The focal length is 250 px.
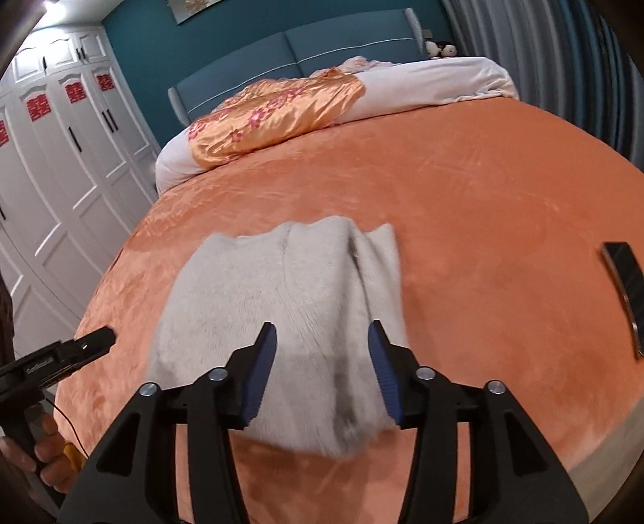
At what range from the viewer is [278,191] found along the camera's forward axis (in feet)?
1.723

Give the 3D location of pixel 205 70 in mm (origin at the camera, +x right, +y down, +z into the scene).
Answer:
(-826, -1375, 1240)

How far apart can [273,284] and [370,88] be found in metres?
0.769

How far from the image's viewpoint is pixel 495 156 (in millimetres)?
364

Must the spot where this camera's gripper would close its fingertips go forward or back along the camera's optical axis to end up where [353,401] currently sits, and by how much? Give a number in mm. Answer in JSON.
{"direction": "forward", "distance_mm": 29}

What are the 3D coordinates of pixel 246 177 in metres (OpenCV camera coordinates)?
(-0.213, -0.246, 0.672)

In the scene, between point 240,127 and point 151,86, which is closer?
point 240,127

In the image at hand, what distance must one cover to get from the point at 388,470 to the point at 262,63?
6.278 ft

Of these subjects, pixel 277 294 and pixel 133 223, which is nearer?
pixel 277 294

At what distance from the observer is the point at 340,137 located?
2.175ft

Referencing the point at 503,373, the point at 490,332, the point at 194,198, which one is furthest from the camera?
the point at 194,198

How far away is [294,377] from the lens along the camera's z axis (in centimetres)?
16.8

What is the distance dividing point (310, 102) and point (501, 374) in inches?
34.64

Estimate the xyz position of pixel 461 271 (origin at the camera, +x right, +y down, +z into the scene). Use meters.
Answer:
(0.146, 0.008, 0.230)

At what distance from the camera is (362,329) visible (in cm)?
19.2

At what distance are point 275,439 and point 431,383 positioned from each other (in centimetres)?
13.5

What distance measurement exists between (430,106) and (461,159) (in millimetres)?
492

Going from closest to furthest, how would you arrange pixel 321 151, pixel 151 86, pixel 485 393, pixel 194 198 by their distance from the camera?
pixel 485 393 < pixel 321 151 < pixel 194 198 < pixel 151 86

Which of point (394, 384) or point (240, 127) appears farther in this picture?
point (240, 127)

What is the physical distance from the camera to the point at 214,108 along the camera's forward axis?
4.631 ft

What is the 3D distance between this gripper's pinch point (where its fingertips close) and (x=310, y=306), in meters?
0.074

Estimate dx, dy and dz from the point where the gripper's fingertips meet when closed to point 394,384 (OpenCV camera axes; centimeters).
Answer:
(2.4, 0.6, -5.3)

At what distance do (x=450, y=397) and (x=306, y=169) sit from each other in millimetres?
566

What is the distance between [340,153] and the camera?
567 millimetres

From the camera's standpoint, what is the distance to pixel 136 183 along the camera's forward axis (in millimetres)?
1408

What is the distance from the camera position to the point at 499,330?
0.170m

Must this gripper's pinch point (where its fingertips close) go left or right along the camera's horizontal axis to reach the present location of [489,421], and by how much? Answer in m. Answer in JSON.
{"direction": "right", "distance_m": 0.050}
